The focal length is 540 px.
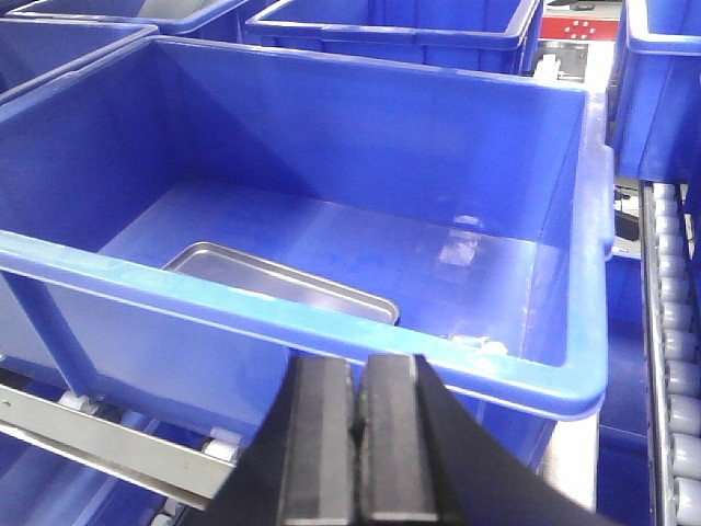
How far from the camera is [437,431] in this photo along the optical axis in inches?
3.50

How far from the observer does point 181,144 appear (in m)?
0.66

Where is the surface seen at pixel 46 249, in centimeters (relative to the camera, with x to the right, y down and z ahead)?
(-17.0, 0.2, 30.6)

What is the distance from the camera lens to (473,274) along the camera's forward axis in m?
0.53

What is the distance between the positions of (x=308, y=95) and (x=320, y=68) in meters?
0.04

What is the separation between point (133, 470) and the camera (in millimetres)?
443

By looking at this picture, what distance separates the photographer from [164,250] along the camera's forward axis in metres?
0.58

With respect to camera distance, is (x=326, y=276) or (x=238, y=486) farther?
(x=326, y=276)

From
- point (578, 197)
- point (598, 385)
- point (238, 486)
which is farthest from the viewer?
point (578, 197)

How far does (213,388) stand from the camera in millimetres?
354

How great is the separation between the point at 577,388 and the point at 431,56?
517mm

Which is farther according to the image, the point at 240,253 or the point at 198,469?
the point at 240,253

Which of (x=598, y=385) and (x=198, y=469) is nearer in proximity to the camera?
(x=598, y=385)

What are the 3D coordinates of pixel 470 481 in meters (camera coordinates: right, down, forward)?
(0.017, 0.032, 0.075)

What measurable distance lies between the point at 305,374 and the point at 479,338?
1.266 ft

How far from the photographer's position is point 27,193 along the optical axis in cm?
48.5

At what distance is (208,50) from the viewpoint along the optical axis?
0.58 meters

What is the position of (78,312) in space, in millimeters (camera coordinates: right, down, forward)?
(-174, 44, 349)

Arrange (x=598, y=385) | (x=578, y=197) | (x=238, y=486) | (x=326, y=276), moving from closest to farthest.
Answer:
1. (x=238, y=486)
2. (x=598, y=385)
3. (x=578, y=197)
4. (x=326, y=276)

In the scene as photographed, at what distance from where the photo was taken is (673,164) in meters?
0.62

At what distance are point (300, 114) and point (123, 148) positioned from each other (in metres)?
0.19

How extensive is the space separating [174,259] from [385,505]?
50.7cm

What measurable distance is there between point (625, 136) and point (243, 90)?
0.44m
